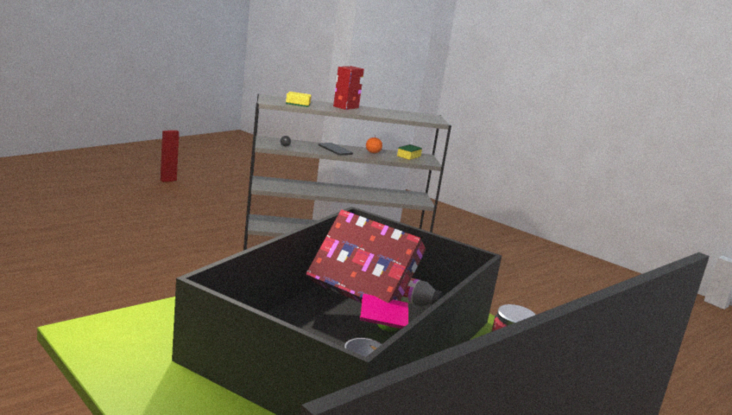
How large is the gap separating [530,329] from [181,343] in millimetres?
665

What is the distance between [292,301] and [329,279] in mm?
144

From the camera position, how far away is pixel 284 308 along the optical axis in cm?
154.2

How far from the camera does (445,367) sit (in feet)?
2.621

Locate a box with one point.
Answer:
[366, 259]

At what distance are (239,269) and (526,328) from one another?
66.2 centimetres

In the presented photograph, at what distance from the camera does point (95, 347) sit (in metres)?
1.302

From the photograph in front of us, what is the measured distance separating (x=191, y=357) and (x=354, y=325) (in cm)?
38.3

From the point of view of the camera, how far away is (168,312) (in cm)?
146.0

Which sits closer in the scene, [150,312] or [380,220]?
[150,312]

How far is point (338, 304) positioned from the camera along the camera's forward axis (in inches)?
62.73

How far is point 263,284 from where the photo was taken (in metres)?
1.472

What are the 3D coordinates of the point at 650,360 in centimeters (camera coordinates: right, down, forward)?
(51.2, 27.6, 125.4)

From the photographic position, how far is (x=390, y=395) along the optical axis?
2.438ft

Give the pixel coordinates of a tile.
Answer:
[384,311]

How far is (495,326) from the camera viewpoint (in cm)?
137.5

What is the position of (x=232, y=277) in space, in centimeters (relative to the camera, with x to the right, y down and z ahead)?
(-26.2, 13.6, 136.7)

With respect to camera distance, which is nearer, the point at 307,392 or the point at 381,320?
the point at 307,392

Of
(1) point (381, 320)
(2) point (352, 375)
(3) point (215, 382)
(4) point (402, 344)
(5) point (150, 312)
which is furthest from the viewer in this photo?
(5) point (150, 312)
